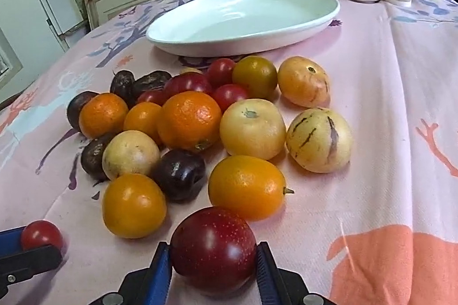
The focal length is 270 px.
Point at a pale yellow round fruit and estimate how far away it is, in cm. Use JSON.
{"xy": [253, 128], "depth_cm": 15.5}
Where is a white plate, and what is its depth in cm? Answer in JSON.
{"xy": [245, 20], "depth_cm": 33.5}
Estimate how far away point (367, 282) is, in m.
0.10
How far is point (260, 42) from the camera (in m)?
0.23
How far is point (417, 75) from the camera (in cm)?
18.3
